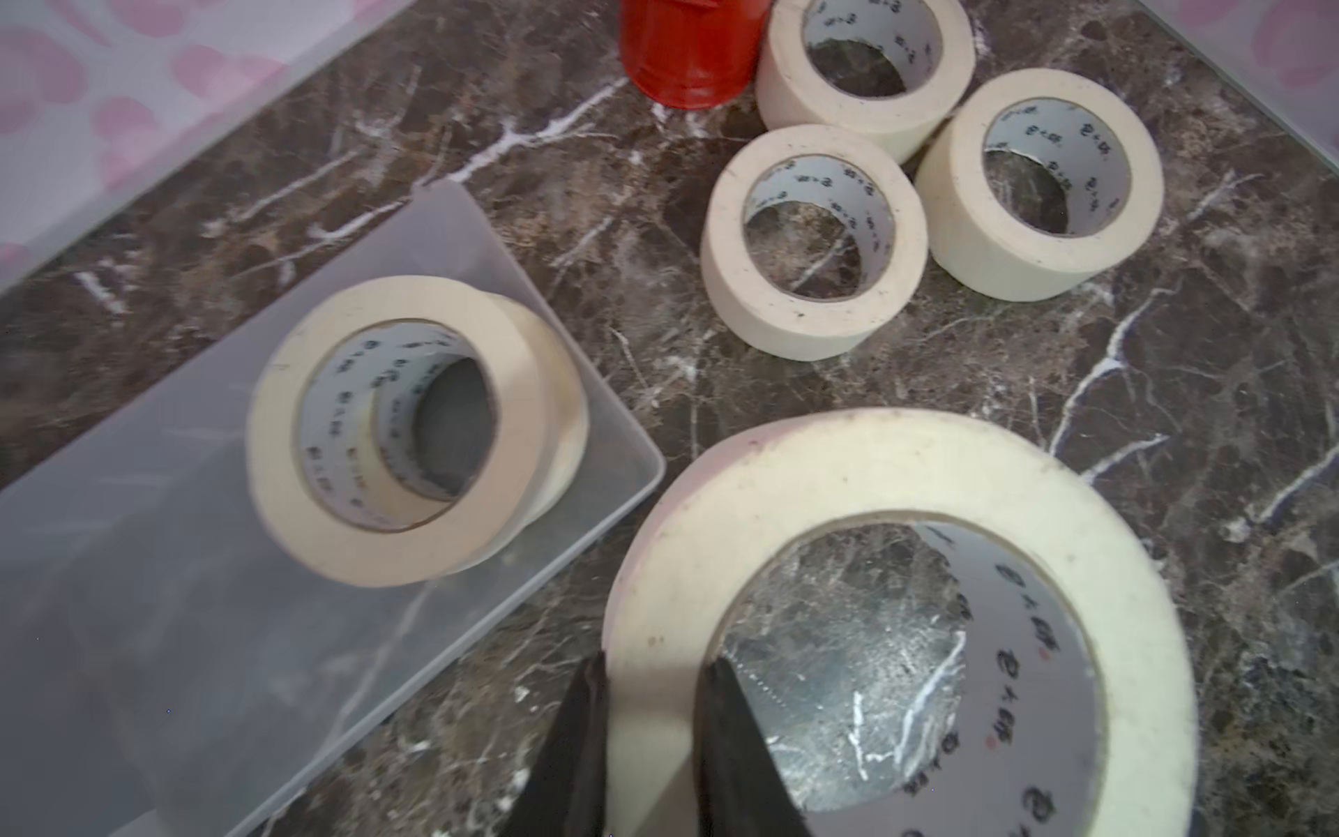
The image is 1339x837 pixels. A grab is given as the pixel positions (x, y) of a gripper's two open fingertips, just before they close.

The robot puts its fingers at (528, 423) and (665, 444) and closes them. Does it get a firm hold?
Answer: No

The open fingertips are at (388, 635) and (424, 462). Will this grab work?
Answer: Yes

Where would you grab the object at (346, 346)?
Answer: [[462, 384], [505, 282]]

